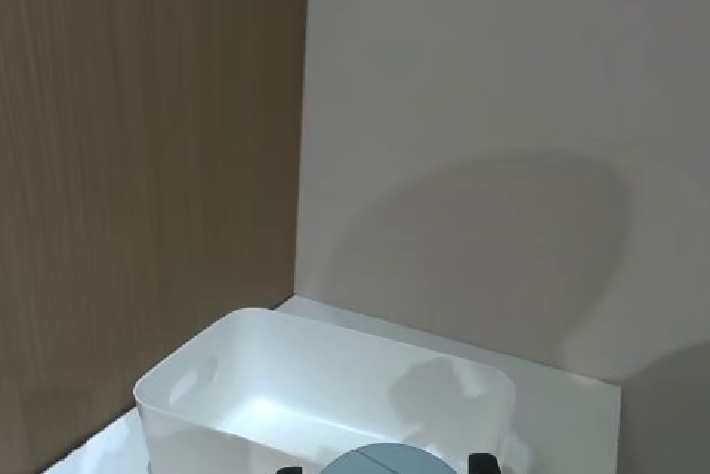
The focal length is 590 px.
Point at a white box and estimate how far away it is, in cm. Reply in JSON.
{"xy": [269, 390], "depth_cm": 64.8}
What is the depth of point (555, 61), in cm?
65.0
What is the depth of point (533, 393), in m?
0.734
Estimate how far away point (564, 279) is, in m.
0.734
